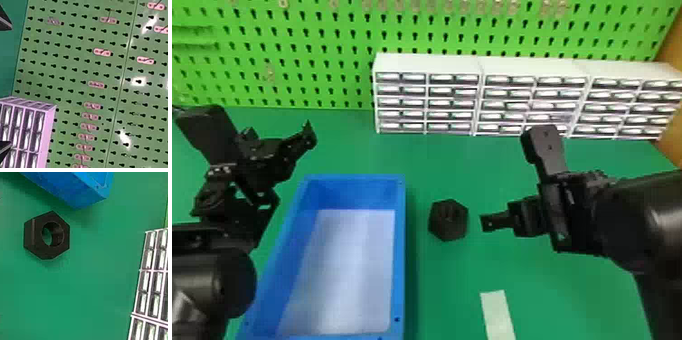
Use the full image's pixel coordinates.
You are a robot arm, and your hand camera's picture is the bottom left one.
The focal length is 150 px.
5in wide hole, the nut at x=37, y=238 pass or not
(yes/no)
yes
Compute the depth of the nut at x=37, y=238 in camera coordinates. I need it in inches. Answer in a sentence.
Its depth is about 10.9in.
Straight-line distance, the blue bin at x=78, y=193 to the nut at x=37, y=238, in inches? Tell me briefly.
approx 5.3in
